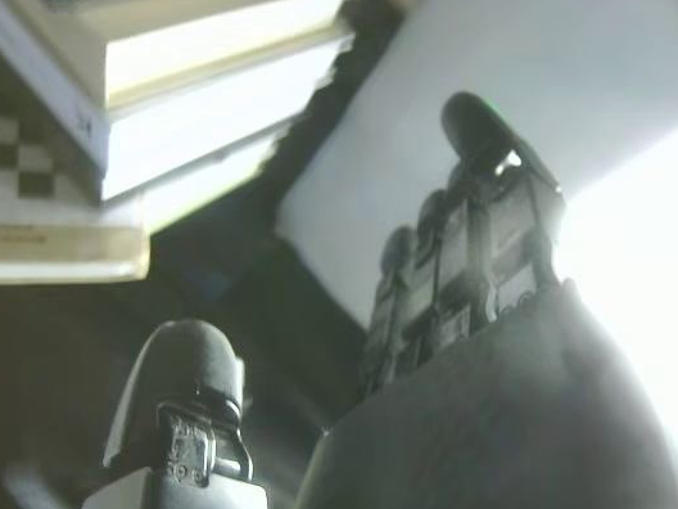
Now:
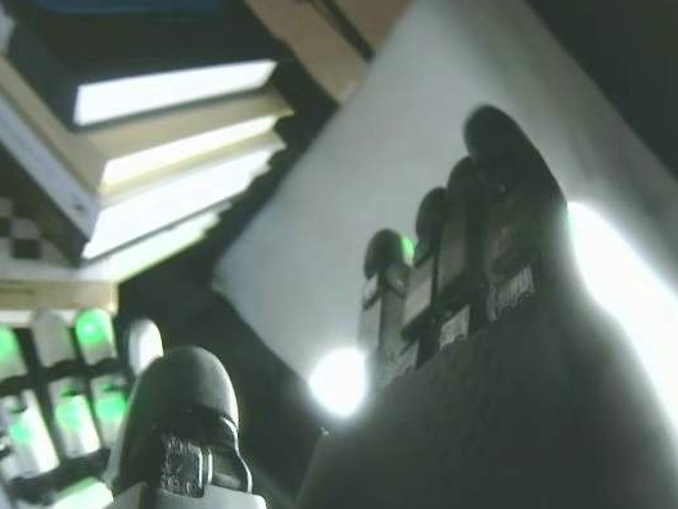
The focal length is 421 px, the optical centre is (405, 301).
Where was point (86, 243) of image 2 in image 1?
[102, 175]
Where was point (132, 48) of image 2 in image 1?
out of view
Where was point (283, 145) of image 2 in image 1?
[350, 42]
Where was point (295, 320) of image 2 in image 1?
[364, 270]
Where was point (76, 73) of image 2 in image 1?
out of view
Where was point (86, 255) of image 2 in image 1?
[106, 191]
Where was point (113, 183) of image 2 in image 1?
[123, 87]
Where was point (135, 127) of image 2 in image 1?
[145, 1]
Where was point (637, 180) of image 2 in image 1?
out of view
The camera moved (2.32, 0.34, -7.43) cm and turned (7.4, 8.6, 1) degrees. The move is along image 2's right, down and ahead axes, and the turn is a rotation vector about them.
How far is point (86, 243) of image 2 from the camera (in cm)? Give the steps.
In image 1: (102, 175)
Lens distortion: small
Without the rotation = (102, 175) rotated by (-7.4, -8.6, -1) degrees = (4, 226)
Parallax in x = 4 - 86 = -82 px
Pixels from centre = 4 - 405 = -401 px
Depth = (focal length × move right - pixels from centre × move ahead) / parallax = (421 × 2.32 - (-401) × (-7.43)) / (-82) = (976.72 - 2979.43) / (-82) = -2002.71 / (-82) = 24.4 cm
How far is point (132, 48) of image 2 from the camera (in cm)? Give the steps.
In image 1: out of view, so can't triangulate
Depth by eye ≈ 20.7 cm
